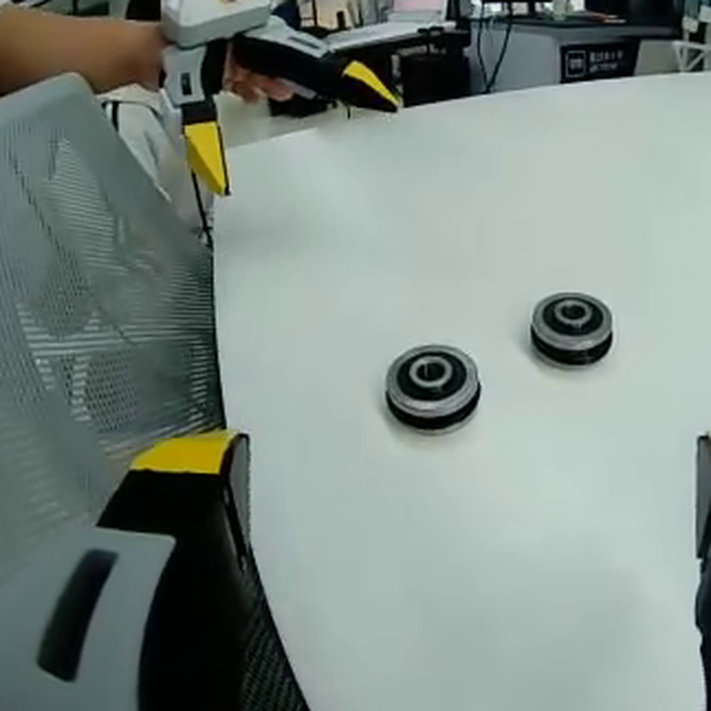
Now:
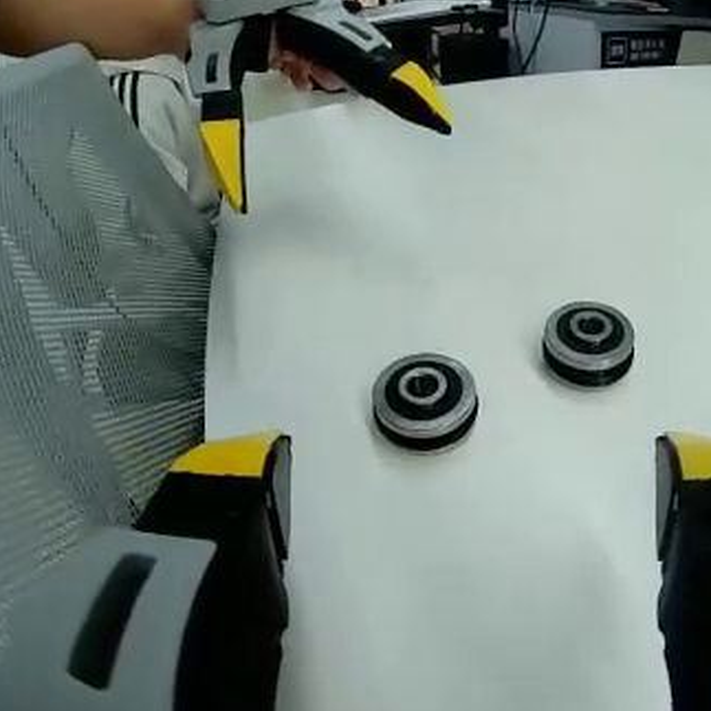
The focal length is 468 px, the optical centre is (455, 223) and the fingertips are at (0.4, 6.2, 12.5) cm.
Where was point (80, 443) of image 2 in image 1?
[86, 460]
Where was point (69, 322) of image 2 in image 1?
[79, 346]
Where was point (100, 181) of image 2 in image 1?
[93, 208]
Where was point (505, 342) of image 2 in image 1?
[496, 330]
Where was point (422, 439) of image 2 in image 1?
[432, 418]
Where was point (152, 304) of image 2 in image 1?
[153, 329]
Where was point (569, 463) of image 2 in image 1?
[565, 432]
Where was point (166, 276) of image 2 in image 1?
[162, 301]
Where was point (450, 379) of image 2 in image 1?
[454, 365]
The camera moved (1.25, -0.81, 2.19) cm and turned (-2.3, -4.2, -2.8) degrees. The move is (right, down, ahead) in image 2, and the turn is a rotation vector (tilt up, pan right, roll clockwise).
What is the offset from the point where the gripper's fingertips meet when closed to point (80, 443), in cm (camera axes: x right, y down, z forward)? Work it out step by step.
Match in image 1: (86, 460)
Lens distortion: too large to triangulate
Depth by eye ≈ 13.2 cm
Right of the camera ≈ -15.7 cm
Down from the camera ≈ 9.3 cm
Offset = (right, down, depth) - fingertips = (-15.7, 9.3, 13.2) - (0.4, 6.2, 12.5) = (-16.1, 3.1, 0.7) cm
Is that point where the fingertips would close? no
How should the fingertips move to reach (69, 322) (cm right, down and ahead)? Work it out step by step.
Match in image 1: (79, 346)
Lens distortion: too large to triangulate
Depth by eye ≈ 15.6 cm
Right of the camera ≈ -17.6 cm
Down from the camera ≈ 4.5 cm
Offset = (right, down, depth) - fingertips = (-17.6, 4.5, 15.6) - (0.4, 6.2, 12.5) = (-18.0, -1.7, 3.1) cm
Is that point where the fingertips would close? no
